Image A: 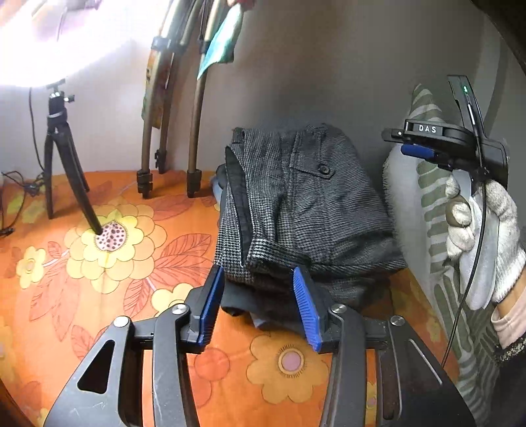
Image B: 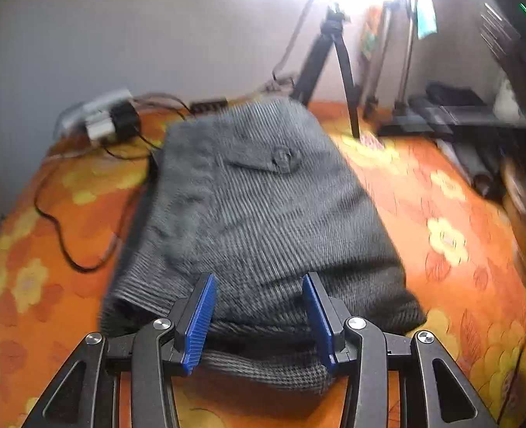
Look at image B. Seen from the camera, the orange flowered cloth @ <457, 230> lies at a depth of 0.225 m.
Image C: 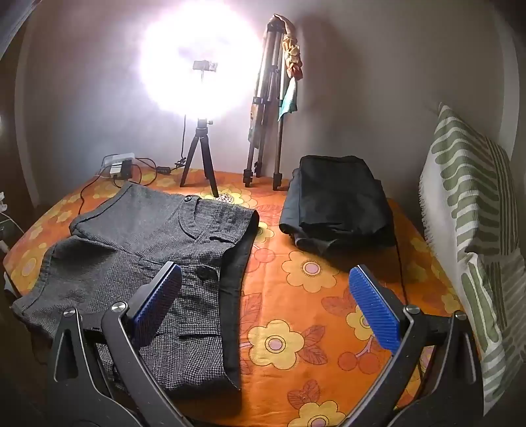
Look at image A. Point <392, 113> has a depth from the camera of 0.413 m.
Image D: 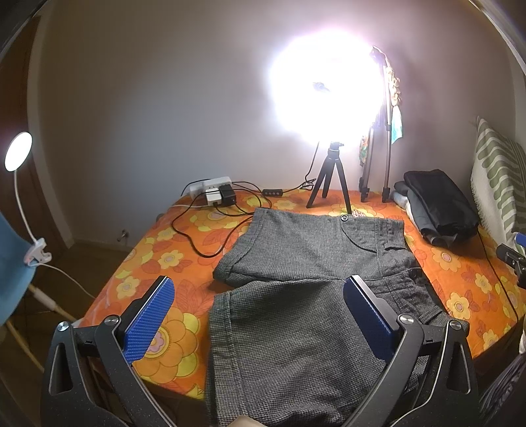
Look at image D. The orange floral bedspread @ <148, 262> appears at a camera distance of 0.417 m.
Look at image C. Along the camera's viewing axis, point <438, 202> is 0.446 m out.
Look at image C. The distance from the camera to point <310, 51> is 0.453 m.
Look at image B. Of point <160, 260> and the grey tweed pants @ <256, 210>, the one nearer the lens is point <160, 260>.
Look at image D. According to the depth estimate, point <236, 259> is 0.361 m from the camera.
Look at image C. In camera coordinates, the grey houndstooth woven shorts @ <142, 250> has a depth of 0.305 m.
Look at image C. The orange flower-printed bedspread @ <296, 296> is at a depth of 0.293 m.
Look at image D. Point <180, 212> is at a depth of 0.622 m.
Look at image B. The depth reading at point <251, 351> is 0.116 m.
